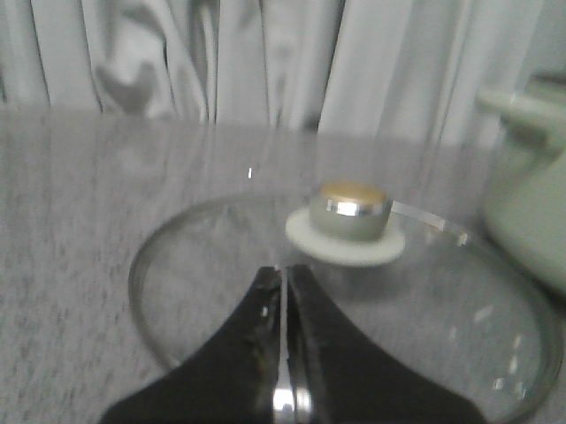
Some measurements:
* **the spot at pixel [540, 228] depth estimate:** 254 millimetres
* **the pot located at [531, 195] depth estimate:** 261 millimetres
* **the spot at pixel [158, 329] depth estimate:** 221 millimetres
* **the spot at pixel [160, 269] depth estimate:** 269 millimetres
